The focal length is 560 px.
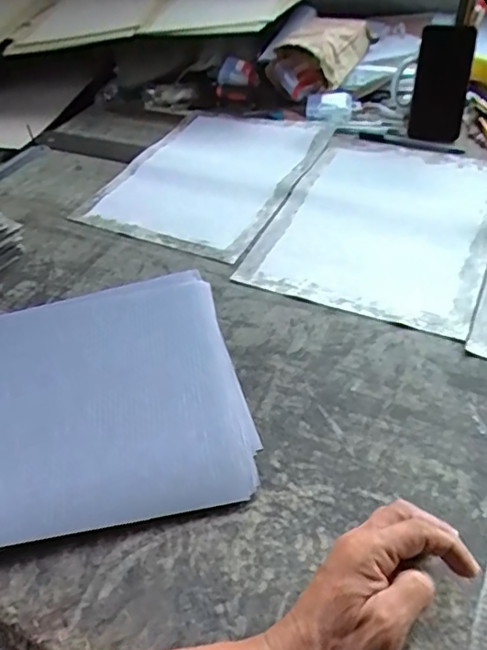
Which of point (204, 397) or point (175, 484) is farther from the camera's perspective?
point (204, 397)

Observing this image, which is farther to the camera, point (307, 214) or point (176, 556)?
point (307, 214)

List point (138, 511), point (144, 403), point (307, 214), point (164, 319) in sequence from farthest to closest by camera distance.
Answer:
1. point (307, 214)
2. point (164, 319)
3. point (144, 403)
4. point (138, 511)

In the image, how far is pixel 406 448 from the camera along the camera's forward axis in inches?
18.14

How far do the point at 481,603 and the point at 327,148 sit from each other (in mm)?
632

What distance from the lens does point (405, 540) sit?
330mm

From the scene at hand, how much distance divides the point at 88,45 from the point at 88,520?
0.791m

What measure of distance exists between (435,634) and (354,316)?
0.302 metres

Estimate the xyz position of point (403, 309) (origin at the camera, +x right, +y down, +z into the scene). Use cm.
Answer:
(16.5, -1.6, 57.3)

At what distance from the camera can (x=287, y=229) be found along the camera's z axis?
27.14 inches

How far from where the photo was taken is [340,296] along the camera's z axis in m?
0.596

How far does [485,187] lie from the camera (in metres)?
0.713

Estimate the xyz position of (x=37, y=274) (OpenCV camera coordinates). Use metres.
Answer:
(-0.248, -0.061, 0.672)

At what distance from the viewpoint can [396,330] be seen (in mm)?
557

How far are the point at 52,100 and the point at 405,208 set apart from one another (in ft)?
2.300

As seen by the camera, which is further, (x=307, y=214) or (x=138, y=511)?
(x=307, y=214)

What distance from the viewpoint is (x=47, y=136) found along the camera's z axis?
0.932 metres

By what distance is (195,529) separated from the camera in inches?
16.80

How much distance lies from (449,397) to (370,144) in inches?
18.05

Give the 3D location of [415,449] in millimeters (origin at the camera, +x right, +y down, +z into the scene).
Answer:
(141, 102, 459)

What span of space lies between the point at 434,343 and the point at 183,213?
39.3 cm

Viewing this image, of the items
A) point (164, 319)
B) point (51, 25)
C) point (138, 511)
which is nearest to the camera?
point (138, 511)

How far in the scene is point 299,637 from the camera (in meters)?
0.316
